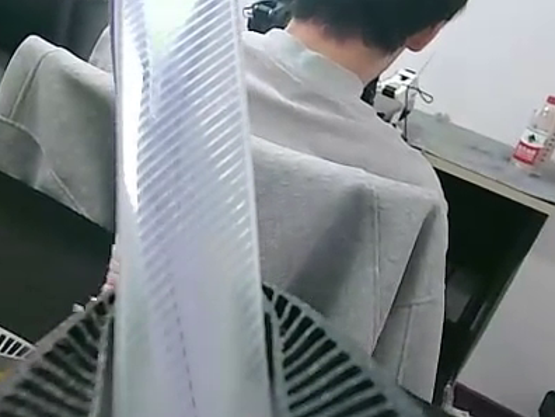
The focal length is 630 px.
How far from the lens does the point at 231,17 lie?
0.129m

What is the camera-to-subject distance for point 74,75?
0.620 metres

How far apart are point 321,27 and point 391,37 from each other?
0.259ft

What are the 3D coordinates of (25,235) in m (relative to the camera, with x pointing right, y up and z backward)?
(-0.232, -0.025, -0.575)

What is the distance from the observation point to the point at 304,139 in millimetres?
643

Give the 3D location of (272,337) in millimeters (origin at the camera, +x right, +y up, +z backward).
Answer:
(-1, -22, -110)

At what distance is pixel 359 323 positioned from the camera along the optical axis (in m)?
0.642

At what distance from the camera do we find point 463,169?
169.2cm

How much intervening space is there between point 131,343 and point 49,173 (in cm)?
58.5

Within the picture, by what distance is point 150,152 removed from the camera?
0.117 metres

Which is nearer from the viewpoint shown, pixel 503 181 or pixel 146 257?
pixel 146 257

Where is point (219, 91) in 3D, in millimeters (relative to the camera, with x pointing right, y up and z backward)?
(-11, 23, -123)

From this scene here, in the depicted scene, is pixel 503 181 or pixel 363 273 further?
pixel 503 181

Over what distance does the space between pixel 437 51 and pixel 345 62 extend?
146.8 cm

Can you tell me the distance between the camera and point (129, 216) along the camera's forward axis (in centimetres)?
11.5

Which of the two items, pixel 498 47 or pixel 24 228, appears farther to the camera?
pixel 498 47

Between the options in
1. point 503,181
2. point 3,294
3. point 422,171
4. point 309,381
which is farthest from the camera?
point 503,181

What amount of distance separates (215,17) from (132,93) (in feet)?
0.077

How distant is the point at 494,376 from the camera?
2.034m

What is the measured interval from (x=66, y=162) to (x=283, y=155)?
226 millimetres

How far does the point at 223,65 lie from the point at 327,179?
1.612 ft

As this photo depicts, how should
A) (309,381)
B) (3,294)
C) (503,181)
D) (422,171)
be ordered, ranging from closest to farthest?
(309,381) → (3,294) → (422,171) → (503,181)

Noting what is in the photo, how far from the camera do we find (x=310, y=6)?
720 mm
